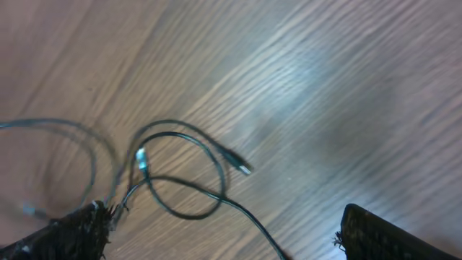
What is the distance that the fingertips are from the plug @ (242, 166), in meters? 0.190
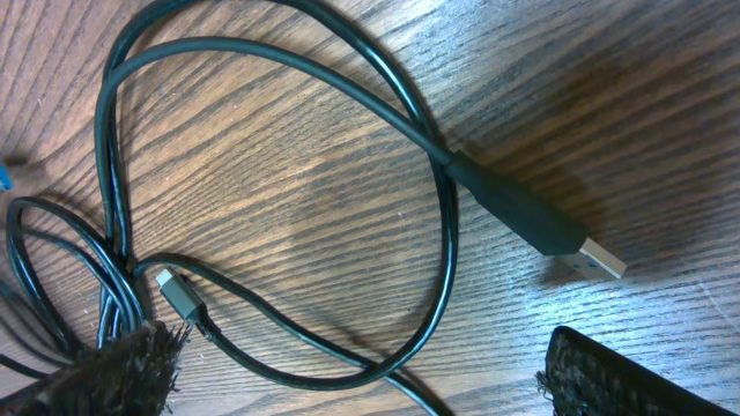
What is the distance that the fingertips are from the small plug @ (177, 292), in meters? 0.118
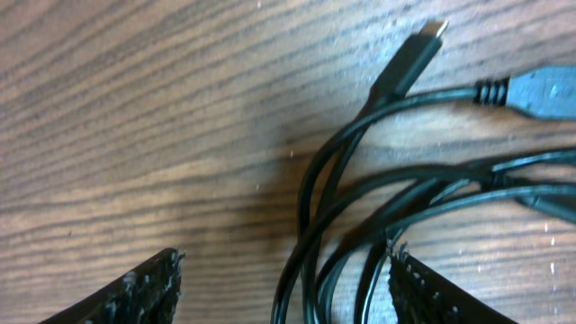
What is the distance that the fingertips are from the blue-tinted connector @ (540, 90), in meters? 0.104
